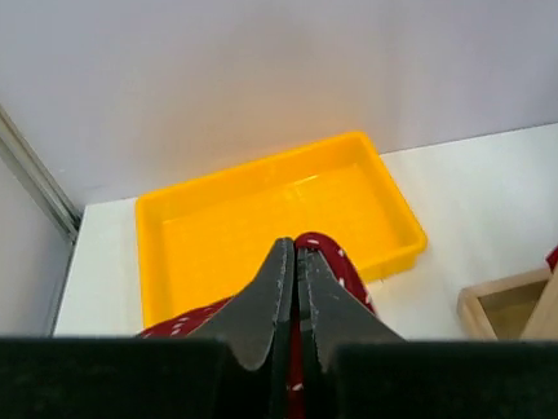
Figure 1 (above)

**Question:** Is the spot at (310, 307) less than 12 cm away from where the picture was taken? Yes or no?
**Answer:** Yes

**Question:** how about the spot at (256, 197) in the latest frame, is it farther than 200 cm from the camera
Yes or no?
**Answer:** No

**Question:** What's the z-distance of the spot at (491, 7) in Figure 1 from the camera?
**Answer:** 64.5 cm

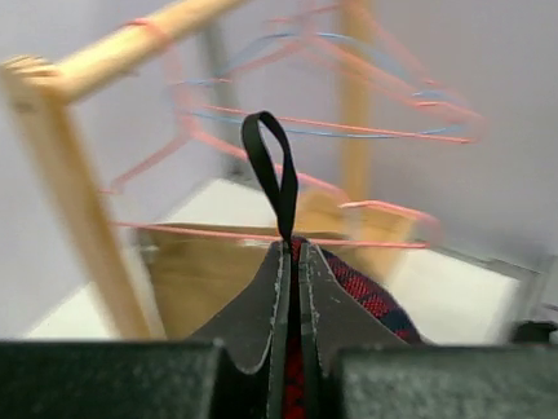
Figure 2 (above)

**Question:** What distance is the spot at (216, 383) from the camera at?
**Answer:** 3.5 cm

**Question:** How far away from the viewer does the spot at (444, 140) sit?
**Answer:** 87.9 cm

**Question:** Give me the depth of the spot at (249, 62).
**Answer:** 107.8 cm

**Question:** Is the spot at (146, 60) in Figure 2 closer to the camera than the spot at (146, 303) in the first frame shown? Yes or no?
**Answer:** Yes

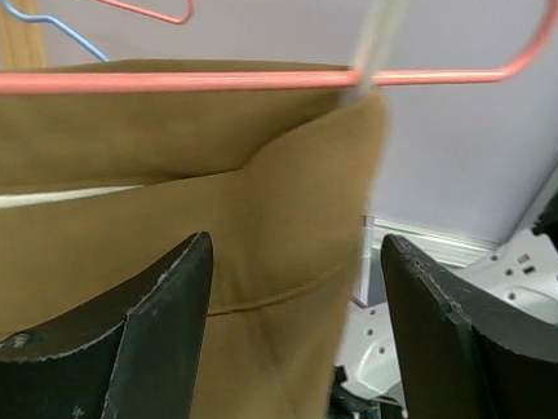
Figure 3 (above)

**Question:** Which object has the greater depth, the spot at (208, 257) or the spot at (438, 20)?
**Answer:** The spot at (438, 20)

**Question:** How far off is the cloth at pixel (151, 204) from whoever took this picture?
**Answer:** 16.8 cm

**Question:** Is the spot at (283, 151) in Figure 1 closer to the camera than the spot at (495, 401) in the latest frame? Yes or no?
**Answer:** No

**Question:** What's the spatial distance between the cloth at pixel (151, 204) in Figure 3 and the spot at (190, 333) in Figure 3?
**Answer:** 5.7 cm

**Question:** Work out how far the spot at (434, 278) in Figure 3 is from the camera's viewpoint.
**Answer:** 10.8 cm

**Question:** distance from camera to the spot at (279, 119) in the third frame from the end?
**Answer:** 76.5 cm

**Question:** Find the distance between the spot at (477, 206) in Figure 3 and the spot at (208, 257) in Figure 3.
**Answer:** 62.2 cm

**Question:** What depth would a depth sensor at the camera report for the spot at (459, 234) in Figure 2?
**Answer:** 100.5 cm

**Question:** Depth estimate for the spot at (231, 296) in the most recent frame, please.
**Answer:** 16.4 cm

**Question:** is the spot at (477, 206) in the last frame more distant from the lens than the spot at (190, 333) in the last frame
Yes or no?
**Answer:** Yes

